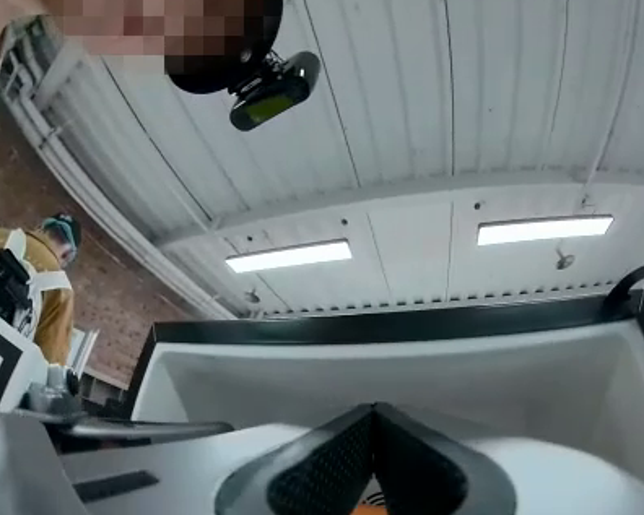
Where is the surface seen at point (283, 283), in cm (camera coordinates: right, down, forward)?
(-49.7, 33.0, 318.9)

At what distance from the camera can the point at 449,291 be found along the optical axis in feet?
9.06

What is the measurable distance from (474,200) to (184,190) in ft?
8.39

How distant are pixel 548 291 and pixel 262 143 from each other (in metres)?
3.71

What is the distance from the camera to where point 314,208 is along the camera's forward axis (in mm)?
1940

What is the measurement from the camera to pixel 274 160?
1.87m

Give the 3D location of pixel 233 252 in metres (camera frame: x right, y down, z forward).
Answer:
(-1.012, -0.064, 2.817)

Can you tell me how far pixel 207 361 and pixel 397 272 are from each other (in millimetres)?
2630

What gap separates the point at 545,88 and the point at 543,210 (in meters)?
1.08

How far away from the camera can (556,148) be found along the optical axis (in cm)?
124.3

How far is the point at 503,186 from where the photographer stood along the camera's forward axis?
142.7 cm

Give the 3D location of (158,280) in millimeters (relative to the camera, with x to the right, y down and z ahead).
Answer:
(-1988, 234, 2806)

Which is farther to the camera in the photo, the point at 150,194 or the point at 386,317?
the point at 150,194

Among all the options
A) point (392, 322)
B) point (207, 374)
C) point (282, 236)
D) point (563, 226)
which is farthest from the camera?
point (282, 236)

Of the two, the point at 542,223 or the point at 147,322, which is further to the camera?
the point at 147,322

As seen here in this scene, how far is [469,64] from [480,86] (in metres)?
0.16

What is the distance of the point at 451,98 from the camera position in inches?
50.17

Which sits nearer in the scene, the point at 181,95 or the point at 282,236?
the point at 181,95

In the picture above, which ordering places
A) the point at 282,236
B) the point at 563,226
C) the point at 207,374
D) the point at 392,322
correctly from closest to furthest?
the point at 392,322 → the point at 207,374 → the point at 563,226 → the point at 282,236

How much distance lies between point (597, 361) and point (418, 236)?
2245 millimetres

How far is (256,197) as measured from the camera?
2.17 m

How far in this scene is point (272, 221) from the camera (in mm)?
2114

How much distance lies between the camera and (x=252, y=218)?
2.18 m
